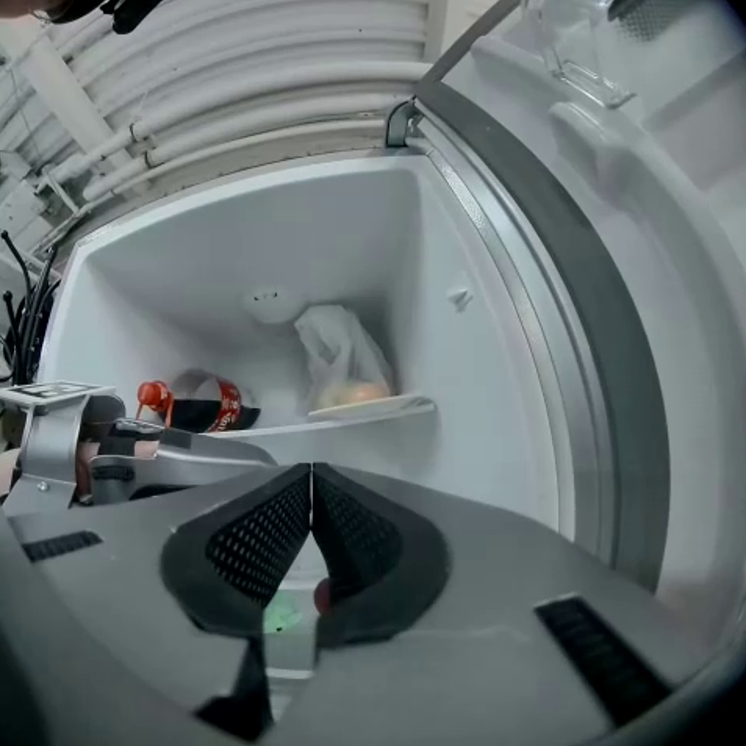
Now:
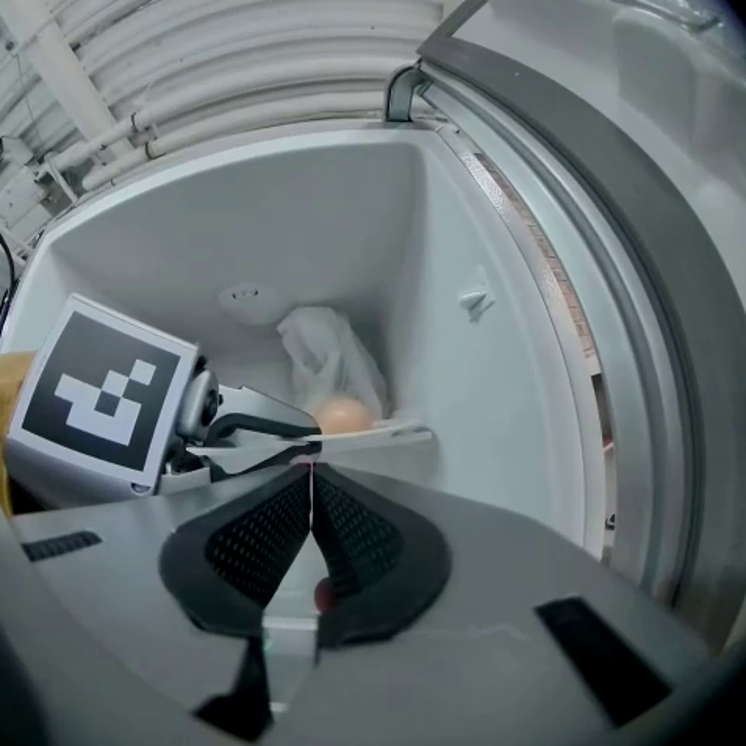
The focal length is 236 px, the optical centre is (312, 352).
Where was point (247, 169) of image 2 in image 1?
[271, 194]
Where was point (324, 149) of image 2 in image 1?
[334, 176]
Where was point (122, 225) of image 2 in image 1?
[159, 243]
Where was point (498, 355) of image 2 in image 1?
[478, 337]
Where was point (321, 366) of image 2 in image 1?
[334, 357]
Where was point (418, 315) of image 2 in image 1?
[417, 308]
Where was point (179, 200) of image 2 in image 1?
[211, 221]
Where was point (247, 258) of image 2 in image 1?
[269, 266]
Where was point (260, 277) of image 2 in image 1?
[279, 282]
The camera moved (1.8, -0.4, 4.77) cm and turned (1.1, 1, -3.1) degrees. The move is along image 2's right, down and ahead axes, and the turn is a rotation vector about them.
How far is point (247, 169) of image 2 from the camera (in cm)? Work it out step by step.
Same point in image 1: (271, 194)
Lens distortion: too large to triangulate
Depth by eye ~ 16.5 cm
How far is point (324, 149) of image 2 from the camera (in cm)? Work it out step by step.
Same point in image 1: (334, 176)
Lens distortion: too large to triangulate
Depth by eye ~ 15.5 cm
